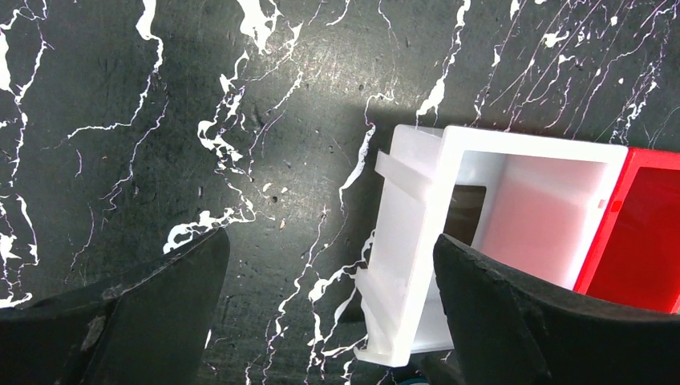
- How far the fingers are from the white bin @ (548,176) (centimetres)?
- about 17.5 cm
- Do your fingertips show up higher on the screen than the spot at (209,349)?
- yes
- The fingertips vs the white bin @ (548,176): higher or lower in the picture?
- lower
